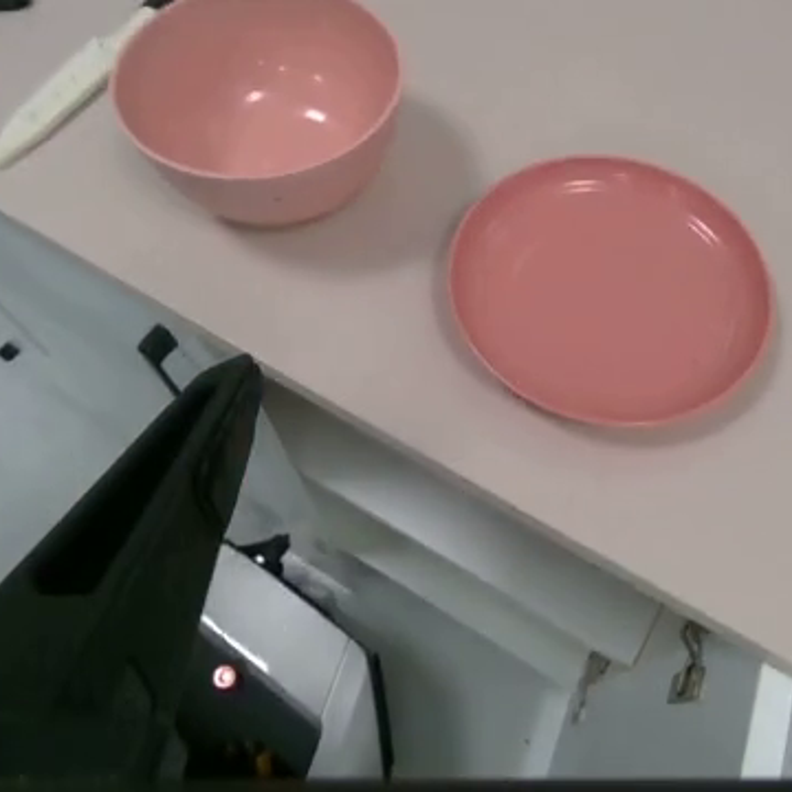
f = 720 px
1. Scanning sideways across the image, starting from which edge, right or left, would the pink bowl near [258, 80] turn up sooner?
left
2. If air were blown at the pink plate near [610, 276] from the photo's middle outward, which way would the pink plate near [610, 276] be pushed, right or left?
right
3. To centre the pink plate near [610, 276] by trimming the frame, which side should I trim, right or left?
left
